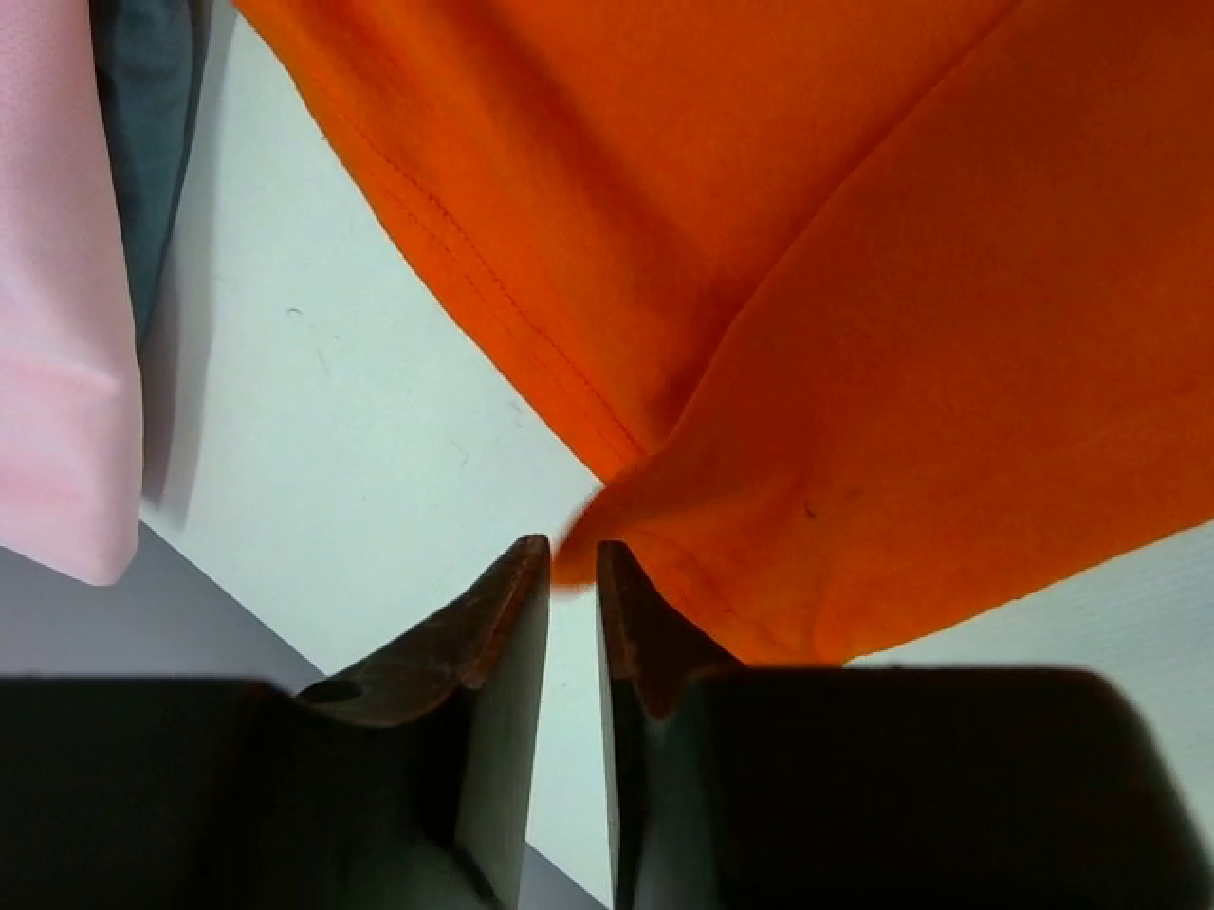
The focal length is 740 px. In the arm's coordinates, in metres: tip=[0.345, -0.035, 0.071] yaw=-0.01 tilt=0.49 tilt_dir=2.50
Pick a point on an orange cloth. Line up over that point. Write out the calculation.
Orange cloth: pixel (845, 275)
Spot straight below the gripper: (629, 469)
Gap right in the image ~ 0.039 m
Gap up in the image ~ 0.049 m
Image right, in the arm's axes = (cos(yaw), sin(yaw)) = (cos(-0.01), sin(-0.01)) = (1.000, -0.010)
Image up, in the arm's axes = (-sin(yaw), cos(yaw)) = (0.010, 1.000)
Move = gap right * image right + gap up * image up = 0.039 * (1.000, -0.010) + 0.049 * (0.010, 1.000) = (0.039, 0.049) m
Goal = tip + move = (0.345, -0.035) + (0.039, 0.049) = (0.384, 0.014) m
Length of the move = sqrt(0.039**2 + 0.049**2) = 0.063 m
Lined up to begin with (within 0.02 m)? 0.063 >= 0.02, so no
